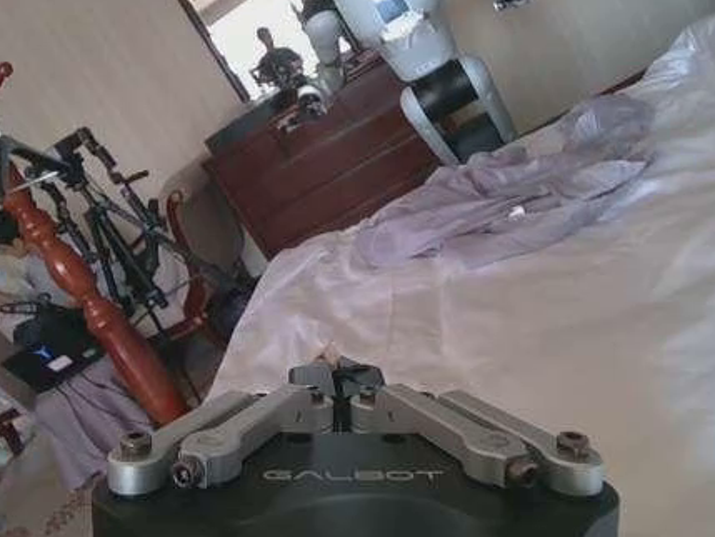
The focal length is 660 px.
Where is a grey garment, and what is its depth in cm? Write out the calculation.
Position in the image: (500, 205)
Edges: (370, 263), (646, 137)
Size in pixels = sqrt((646 - 370)^2 + (263 - 137)^2) = 303 px
Real size: about 56.0 cm
Depth = focal length * real size / size in pixels = 660 * 56.0 / 303 = 122.0 cm
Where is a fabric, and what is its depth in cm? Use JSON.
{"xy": [670, 331], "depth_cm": 67.6}
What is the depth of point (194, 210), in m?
3.201
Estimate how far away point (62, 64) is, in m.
3.757
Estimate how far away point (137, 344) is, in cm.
147.1
